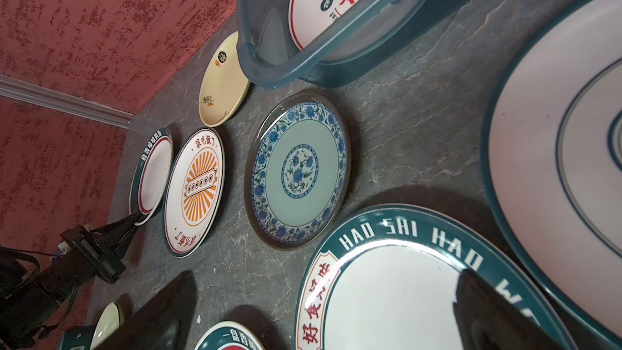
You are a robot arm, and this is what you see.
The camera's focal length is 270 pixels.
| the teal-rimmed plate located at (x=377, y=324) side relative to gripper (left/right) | right |
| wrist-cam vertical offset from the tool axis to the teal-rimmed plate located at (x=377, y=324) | down 0.111 m |
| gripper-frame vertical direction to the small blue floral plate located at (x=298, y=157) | down |
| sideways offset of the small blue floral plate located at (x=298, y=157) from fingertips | left 0.022 m |
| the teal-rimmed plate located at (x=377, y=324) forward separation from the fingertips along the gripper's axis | 0.051 m |
